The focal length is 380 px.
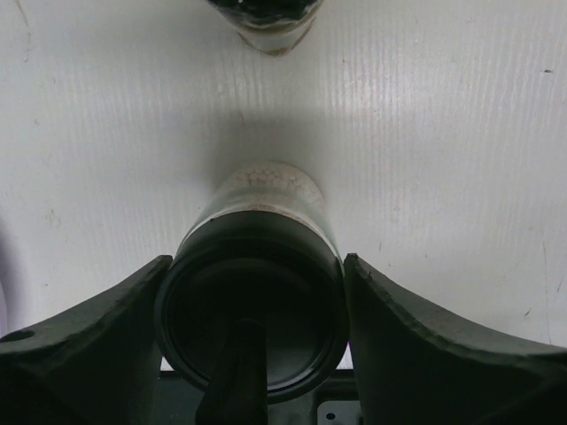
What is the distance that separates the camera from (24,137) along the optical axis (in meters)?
0.209

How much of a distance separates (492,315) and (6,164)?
1.011 feet

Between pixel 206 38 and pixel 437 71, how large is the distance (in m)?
0.118

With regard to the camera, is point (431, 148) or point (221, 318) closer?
point (221, 318)

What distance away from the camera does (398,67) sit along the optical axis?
0.645 ft

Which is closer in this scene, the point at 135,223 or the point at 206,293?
the point at 206,293

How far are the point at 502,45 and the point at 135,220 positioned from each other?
0.217m

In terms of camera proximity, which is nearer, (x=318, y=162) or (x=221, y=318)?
(x=221, y=318)

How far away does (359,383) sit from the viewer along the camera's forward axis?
12.1 centimetres

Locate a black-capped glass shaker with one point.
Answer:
[267, 194]

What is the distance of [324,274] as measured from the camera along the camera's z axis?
0.374 ft

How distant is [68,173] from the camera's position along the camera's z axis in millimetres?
216

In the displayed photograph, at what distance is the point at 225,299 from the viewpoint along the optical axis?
11.4 centimetres

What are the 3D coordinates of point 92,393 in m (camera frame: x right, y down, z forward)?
(-0.037, 0.035, 0.071)

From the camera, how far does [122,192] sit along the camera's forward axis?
0.219 metres

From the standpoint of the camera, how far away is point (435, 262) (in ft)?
0.762

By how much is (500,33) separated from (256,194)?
14.7cm

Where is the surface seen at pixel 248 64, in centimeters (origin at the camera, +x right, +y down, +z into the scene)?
(-1.8, -7.6, 19.6)
